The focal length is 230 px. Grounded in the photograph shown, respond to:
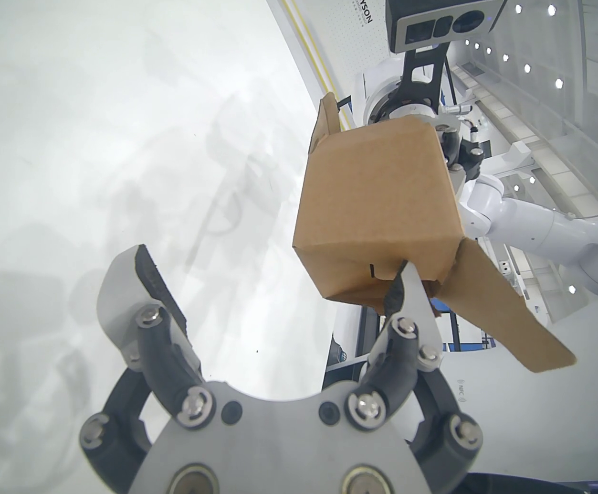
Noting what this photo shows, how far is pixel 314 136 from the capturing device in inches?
7.10

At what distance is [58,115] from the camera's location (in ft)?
0.467

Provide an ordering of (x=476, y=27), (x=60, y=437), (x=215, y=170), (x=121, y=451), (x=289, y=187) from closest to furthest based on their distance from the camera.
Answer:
1. (x=121, y=451)
2. (x=60, y=437)
3. (x=476, y=27)
4. (x=215, y=170)
5. (x=289, y=187)

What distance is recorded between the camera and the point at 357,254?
0.121 metres

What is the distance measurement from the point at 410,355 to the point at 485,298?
2.36 inches

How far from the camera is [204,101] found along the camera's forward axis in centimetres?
26.8

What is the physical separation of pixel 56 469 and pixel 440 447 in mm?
204

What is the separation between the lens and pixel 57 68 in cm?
14.3

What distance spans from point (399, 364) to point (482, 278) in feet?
0.209

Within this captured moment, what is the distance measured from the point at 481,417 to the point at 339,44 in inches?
122.45

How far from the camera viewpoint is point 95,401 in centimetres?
13.2

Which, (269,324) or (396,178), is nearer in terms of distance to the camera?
(396,178)

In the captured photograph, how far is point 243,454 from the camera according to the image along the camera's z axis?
4.8 cm

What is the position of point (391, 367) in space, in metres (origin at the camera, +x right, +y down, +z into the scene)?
(0.028, 0.037, 0.069)

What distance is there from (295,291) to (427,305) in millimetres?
287

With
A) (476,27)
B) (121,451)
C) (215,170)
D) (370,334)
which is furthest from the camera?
(370,334)

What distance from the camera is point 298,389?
334 mm

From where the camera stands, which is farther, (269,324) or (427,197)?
(269,324)

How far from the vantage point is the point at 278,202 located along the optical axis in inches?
14.68

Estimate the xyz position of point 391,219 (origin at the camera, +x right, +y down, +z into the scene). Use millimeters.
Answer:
(45, -14, 114)

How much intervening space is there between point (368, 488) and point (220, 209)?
0.263m

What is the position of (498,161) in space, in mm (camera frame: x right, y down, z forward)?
(4098, -1763, 4736)

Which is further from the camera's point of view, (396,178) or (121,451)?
(396,178)
